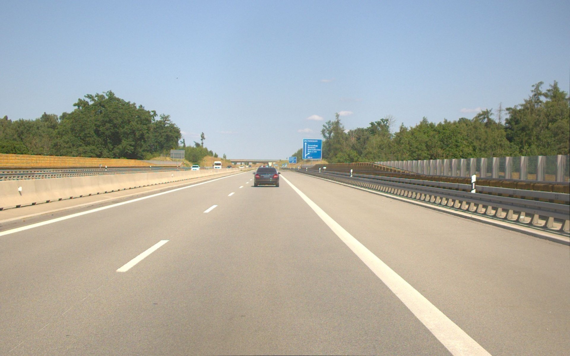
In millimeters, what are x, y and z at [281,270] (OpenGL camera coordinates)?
(-20, -1362, -14555)

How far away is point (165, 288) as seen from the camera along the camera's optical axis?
12412 millimetres

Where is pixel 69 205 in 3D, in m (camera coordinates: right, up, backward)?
(-6.81, -0.99, -32.51)

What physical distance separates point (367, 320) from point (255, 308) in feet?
4.40

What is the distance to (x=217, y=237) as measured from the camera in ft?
68.7

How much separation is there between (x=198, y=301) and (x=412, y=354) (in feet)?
11.6

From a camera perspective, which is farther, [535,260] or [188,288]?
[535,260]

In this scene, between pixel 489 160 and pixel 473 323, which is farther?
pixel 489 160

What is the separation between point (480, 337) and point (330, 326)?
1.41 metres

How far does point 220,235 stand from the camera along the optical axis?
21.1 metres

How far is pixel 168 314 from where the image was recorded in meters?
10.2

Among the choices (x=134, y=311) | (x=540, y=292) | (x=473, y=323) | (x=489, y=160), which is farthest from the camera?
(x=489, y=160)

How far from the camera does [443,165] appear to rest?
49327mm

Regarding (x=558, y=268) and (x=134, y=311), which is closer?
(x=134, y=311)

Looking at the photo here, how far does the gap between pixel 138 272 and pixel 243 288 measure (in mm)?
2233

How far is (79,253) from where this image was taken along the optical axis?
16.9 metres

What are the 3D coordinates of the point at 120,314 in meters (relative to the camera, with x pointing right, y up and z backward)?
(-1.64, -1.41, -10.26)

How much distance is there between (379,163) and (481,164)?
3858 centimetres

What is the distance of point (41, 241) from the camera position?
19562 mm

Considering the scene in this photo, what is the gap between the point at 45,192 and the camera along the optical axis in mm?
33150

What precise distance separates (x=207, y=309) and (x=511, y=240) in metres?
11.1

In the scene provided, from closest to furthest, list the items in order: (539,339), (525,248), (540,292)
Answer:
(539,339) < (540,292) < (525,248)

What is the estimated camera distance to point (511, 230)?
78.0 ft
